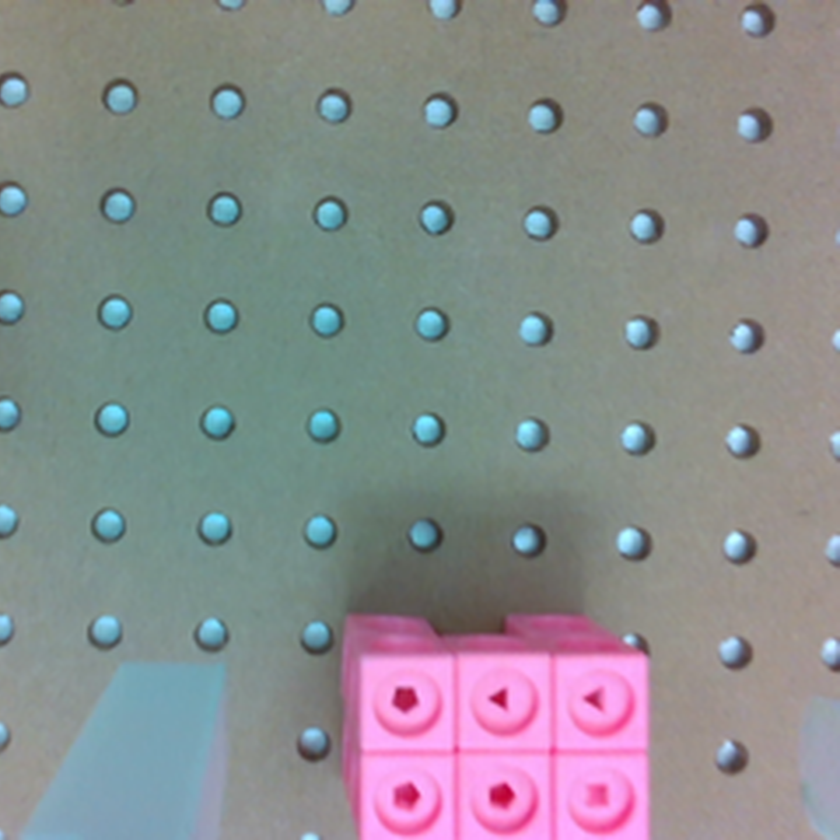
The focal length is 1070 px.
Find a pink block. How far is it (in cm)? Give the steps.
Pixel: (600, 789)
Edges: (558, 796), (649, 796)
Size in pixels = 649 − 558 = 91 px
Actual size ≈ 1.9 cm
Depth = focal length × actual size / size in pixels = 1070 × 1.9 / 91 = 22.3 cm
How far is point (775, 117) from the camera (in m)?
0.26
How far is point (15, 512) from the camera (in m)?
0.26
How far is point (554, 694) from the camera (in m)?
0.22
